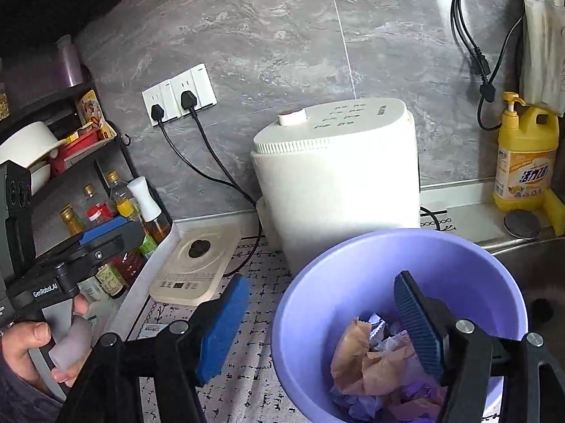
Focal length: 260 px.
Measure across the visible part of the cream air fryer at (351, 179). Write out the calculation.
Physical size ≈ 18.8 cm
Endpoints: (263, 197), (417, 167)
Apparent size = √((417 - 263)² + (197 - 167)²) = 157 px
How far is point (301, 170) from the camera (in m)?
0.27
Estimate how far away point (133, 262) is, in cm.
48.0
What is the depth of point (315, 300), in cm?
23.3
